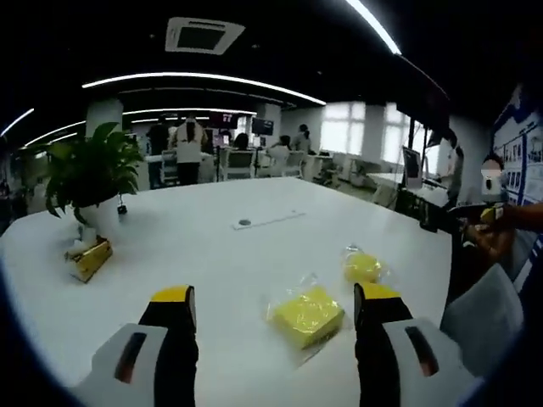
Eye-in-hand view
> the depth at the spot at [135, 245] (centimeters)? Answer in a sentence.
The spot at [135, 245] has a depth from the camera of 36.4 cm.
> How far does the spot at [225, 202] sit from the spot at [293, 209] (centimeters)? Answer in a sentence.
From the spot at [293, 209] to the spot at [225, 202] it is 28.1 cm.
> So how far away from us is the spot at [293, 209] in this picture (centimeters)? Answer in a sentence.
Seen from the camera, the spot at [293, 209] lies at a depth of 70.2 cm.
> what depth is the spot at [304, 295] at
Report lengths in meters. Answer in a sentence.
Seen from the camera, the spot at [304, 295] lies at a depth of 0.249 m.
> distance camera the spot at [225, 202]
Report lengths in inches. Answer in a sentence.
Measured from the camera, the spot at [225, 202] is 28.7 in away.
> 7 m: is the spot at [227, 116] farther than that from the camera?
no
